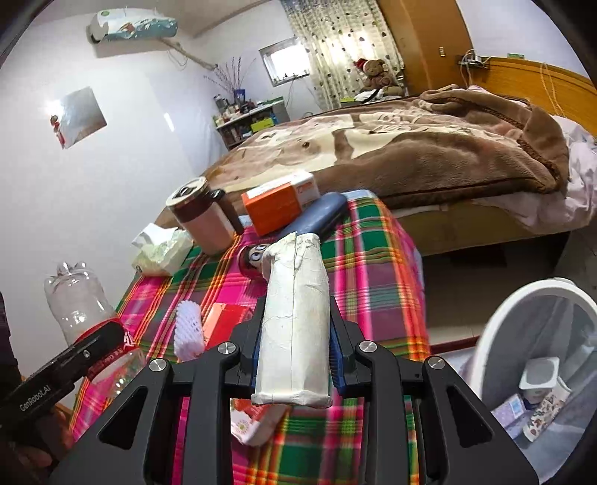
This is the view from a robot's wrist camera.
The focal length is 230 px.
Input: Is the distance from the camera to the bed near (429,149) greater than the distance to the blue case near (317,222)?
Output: yes
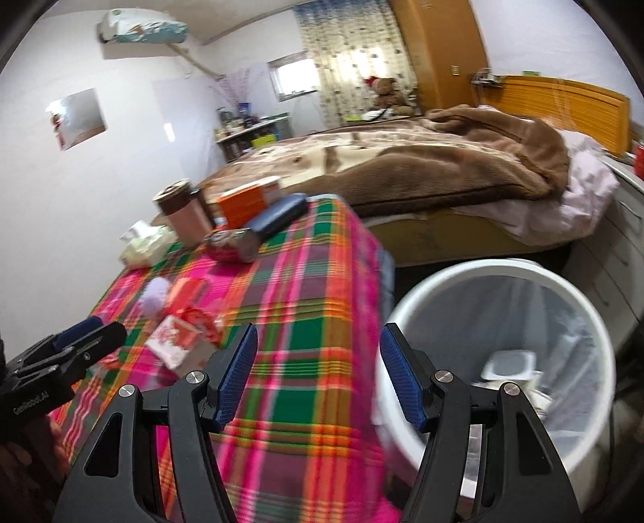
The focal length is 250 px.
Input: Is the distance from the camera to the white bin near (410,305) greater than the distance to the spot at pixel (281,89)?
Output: no
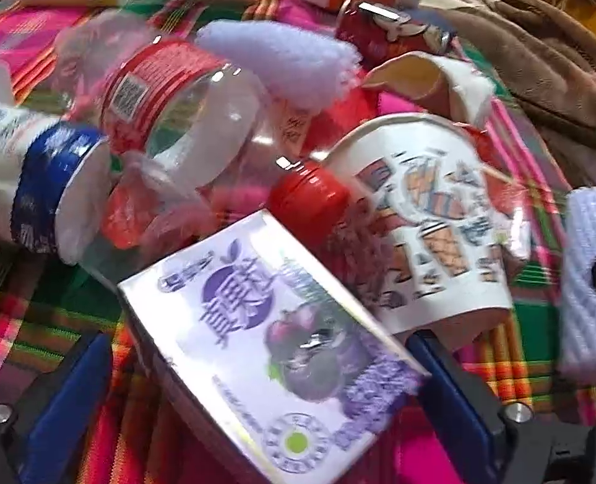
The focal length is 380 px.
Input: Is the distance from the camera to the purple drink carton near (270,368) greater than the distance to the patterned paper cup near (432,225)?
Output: no
